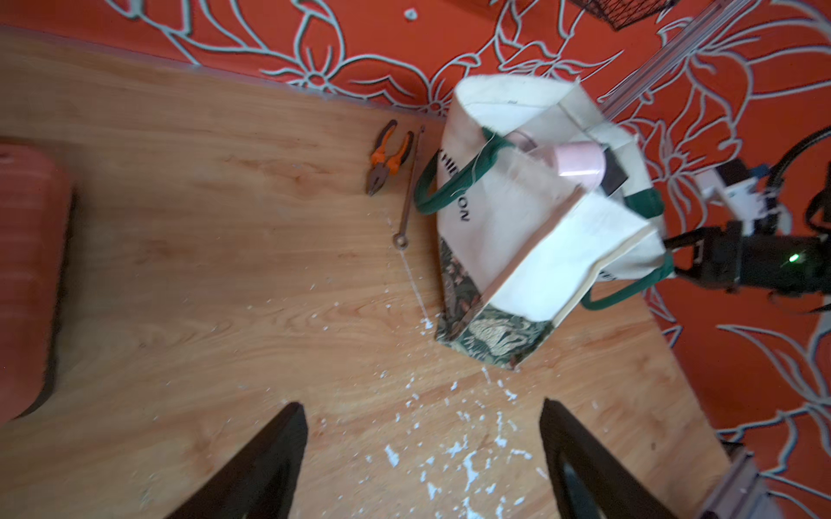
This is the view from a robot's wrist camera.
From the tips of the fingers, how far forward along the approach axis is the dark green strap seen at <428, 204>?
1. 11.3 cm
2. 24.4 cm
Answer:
2.
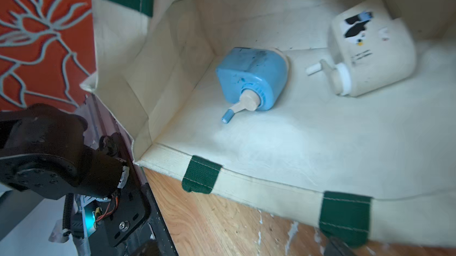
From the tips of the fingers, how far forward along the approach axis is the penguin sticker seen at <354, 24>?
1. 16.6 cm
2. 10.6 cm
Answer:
1.
